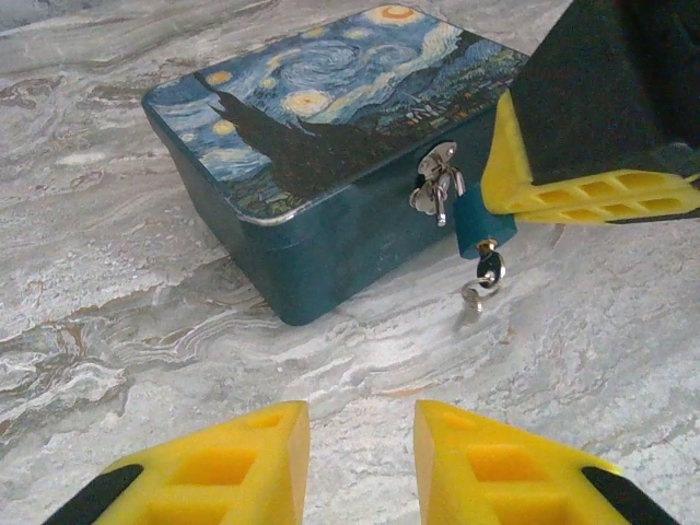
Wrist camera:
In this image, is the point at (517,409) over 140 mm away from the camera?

Yes.

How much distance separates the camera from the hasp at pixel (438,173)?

Approximately 188 mm.

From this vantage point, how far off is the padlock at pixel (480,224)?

Approximately 159 mm.

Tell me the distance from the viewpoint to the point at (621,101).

Approximately 100 mm.

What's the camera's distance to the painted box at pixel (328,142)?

Approximately 183 mm.

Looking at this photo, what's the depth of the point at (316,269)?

Approximately 187 mm.

